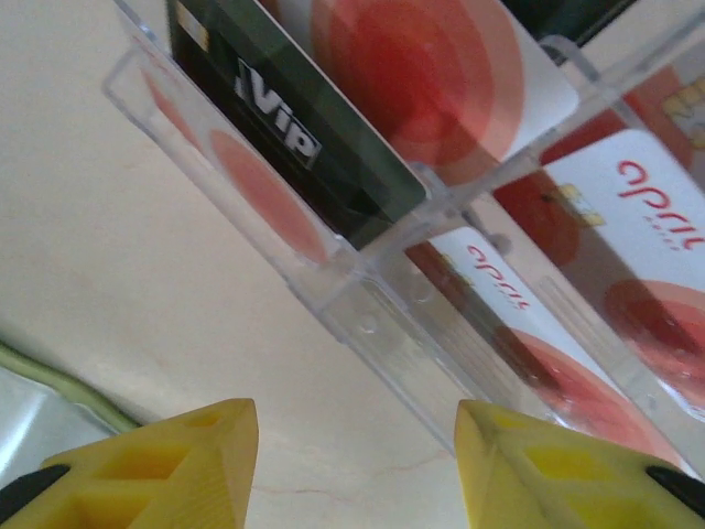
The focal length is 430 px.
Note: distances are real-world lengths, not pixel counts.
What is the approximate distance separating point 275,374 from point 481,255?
10.7 centimetres

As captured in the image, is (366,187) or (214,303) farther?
(214,303)

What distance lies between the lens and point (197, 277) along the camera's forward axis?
0.171 m

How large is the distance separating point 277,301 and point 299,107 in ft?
0.287

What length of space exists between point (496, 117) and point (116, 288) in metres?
0.157

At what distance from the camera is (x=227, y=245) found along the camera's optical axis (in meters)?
0.169

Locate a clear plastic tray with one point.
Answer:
(375, 320)

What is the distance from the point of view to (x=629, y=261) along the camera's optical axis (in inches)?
3.60

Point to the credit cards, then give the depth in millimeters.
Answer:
(441, 76), 84 millimeters

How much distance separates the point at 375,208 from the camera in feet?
0.353

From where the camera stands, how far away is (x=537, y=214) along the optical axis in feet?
0.346

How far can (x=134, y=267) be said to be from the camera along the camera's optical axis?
0.565ft

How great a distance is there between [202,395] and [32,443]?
79mm

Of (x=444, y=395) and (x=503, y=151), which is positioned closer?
(x=503, y=151)

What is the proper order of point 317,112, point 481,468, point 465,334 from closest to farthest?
point 481,468, point 317,112, point 465,334

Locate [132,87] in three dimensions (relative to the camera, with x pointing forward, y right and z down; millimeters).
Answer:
(163, -83, -67)

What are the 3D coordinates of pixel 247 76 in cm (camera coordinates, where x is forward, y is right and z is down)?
(10.7, -2.6, -4.7)

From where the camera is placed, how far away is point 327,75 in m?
0.100

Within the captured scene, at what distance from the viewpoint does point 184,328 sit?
17.4 centimetres
